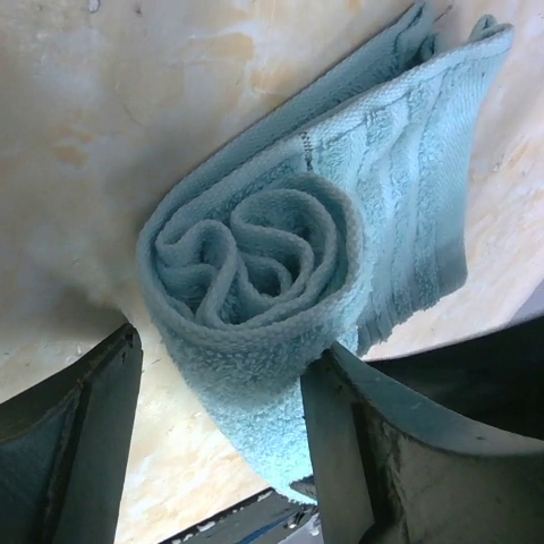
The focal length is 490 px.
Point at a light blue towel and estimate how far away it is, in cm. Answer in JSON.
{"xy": [299, 243], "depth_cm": 12.6}
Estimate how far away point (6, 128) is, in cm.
9.2
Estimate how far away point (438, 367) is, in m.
0.20
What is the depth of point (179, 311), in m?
0.12
